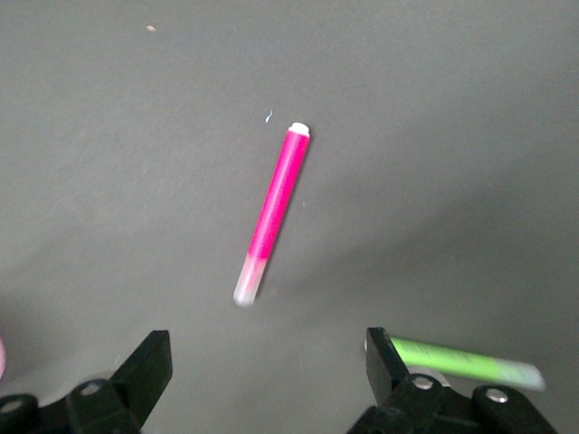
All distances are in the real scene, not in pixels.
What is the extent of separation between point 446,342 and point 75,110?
1.054ft

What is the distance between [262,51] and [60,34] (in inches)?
5.45

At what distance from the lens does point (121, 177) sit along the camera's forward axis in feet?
0.824

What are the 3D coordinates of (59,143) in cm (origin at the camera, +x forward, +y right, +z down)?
(24.8, -16.6, -5.5)

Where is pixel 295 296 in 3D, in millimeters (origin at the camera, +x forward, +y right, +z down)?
(264, 2, 56)

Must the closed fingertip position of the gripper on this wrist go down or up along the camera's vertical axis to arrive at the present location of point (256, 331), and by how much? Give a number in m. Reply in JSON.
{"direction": "down", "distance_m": 0.022}

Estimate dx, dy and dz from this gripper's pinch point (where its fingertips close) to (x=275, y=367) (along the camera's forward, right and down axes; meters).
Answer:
(0.108, -0.003, 0.052)

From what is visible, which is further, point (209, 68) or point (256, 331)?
point (256, 331)

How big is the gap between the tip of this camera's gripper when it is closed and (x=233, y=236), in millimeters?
111

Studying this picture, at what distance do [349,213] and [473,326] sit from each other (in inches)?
5.12

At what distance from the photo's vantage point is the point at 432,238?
0.256 meters

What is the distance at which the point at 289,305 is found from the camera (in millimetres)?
265

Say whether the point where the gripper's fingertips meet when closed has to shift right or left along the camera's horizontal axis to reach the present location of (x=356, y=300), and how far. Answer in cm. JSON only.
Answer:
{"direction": "right", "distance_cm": 5.9}

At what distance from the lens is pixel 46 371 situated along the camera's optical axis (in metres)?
0.274

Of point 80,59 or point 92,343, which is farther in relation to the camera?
point 92,343

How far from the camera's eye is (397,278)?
10.26 inches

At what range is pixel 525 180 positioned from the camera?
24.9 centimetres

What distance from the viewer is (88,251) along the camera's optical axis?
0.260 metres

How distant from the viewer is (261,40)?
23.7 centimetres

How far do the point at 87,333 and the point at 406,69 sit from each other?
0.306 m

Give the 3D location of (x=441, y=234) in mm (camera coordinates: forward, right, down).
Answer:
(255, 109, 10)

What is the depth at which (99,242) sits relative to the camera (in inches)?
10.18

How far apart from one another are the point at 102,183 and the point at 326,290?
18.1 centimetres

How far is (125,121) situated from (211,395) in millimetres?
217
